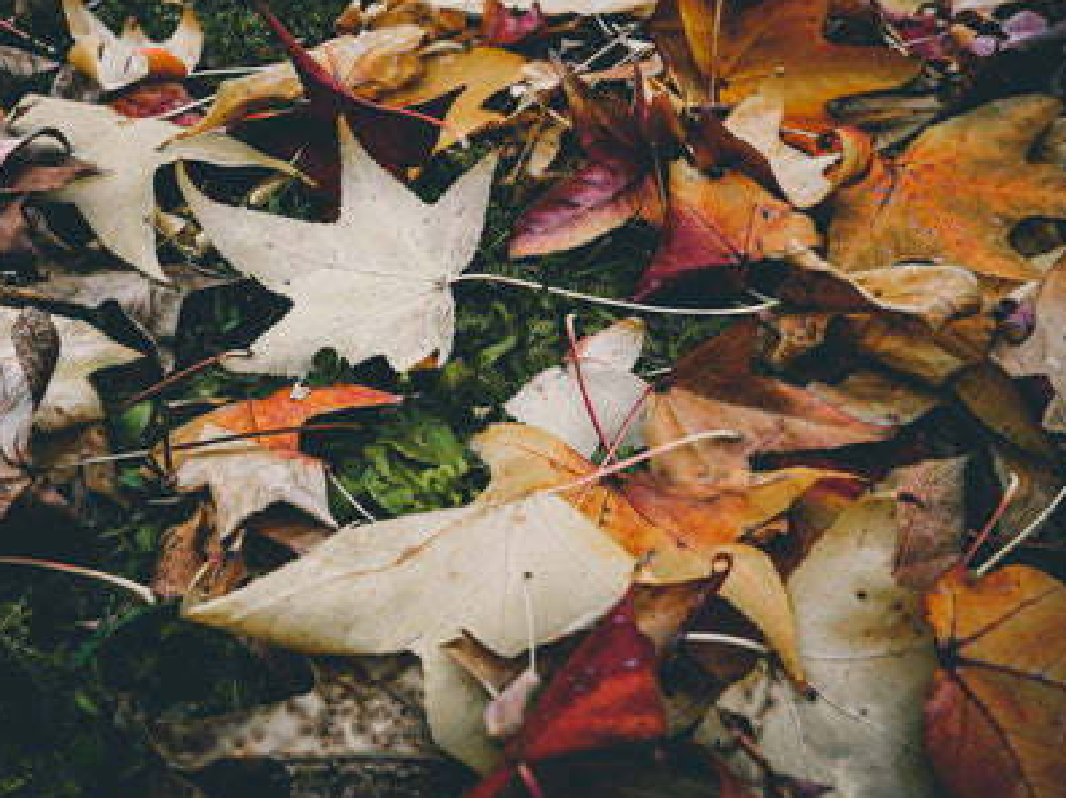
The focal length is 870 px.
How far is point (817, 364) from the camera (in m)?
0.246
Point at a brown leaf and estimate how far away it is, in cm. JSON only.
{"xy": [962, 194], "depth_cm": 26.4}
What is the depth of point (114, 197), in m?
0.280
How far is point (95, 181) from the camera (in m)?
0.286
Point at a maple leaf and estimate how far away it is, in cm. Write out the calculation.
Pixel: (436, 597)
Opposite edges: (189, 619), (629, 570)
Span in the image = √((629 - 189)² + (619 - 570)²) = 443 px
Actual span ≈ 9.6 cm
Depth = focal length · actual span / span in the image = 870 · 9.6 / 443 = 18.9 cm
